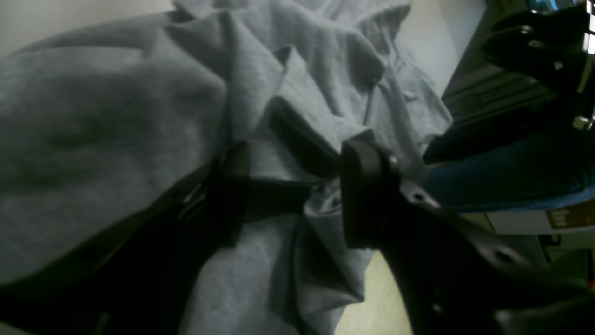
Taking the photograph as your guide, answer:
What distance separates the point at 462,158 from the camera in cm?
75.6

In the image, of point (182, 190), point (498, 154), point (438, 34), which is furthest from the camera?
point (498, 154)

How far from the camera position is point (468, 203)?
0.698 m

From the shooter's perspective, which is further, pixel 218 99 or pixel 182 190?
pixel 218 99

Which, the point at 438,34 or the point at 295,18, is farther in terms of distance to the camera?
the point at 438,34

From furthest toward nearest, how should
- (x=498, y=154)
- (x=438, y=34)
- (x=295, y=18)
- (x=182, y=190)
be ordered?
(x=498, y=154) > (x=438, y=34) > (x=295, y=18) > (x=182, y=190)

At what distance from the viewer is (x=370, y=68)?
260 mm

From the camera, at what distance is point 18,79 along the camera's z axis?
0.094 meters

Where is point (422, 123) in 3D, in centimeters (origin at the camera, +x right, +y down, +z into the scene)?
(15.4, -5.9, 32.2)

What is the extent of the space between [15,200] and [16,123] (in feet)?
0.094

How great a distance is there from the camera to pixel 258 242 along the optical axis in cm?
13.8

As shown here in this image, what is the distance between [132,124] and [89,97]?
0.060 ft

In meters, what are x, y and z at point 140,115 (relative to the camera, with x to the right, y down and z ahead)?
(-0.075, -0.026, 0.117)

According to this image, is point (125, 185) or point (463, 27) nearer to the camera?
point (125, 185)

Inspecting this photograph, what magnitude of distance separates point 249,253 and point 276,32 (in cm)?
14.4

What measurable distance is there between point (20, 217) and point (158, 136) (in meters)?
0.057

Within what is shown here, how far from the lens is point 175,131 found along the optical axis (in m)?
0.128

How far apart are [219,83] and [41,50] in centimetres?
7.2

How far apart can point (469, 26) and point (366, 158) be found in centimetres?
70.4

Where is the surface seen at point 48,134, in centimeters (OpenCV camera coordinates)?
(-10.0, -1.4, 9.7)

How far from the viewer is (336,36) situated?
21.0cm

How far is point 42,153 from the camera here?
0.314ft

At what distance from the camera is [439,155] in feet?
2.642
